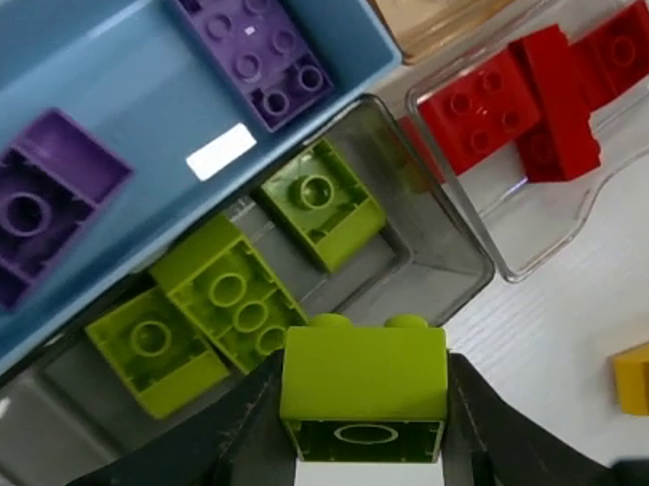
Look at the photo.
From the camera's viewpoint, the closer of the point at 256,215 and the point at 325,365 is the point at 325,365.
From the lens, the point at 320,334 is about 12.6 cm away.
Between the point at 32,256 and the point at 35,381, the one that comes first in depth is the point at 32,256.
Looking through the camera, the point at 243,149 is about 25.5 cm away.
